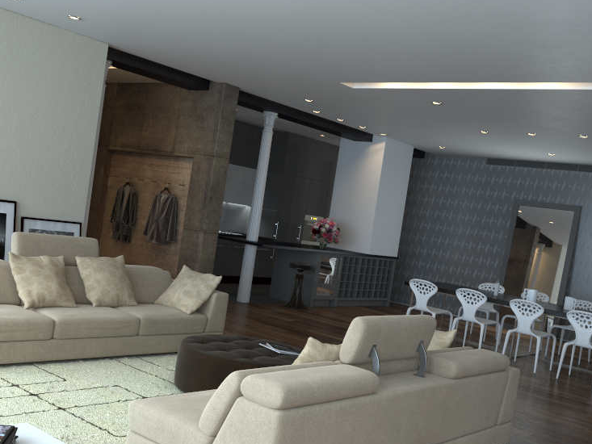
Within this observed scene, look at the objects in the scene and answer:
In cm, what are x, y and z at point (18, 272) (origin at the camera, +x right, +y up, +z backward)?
(-219, -40, -577)

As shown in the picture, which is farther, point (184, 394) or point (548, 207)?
point (548, 207)

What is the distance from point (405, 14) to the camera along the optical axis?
17.3 ft

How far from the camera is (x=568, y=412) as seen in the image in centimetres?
645

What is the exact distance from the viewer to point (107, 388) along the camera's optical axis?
5080 millimetres

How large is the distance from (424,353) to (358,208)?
8.55 m

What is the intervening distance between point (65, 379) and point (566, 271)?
9.10 metres

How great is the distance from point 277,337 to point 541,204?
20.6ft

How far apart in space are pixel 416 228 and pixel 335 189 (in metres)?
2.01

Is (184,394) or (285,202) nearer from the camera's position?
(184,394)

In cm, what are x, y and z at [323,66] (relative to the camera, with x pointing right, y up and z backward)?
(29, 162, -751)

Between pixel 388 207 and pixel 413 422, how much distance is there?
9.03 metres

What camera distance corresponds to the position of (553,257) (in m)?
12.0

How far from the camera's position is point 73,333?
222 inches

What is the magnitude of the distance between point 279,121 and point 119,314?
7.09 m

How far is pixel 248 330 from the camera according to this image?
331 inches

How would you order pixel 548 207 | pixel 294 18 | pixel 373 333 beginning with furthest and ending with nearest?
pixel 548 207 > pixel 294 18 > pixel 373 333

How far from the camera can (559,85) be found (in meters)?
6.82

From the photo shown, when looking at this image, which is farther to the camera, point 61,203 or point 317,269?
point 317,269

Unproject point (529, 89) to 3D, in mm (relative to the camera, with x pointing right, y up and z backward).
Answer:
(2306, 1312, -7015)

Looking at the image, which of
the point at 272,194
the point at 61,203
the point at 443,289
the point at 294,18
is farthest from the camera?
the point at 272,194

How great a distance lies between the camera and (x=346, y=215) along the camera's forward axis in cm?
1281

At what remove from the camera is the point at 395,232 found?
12990 mm
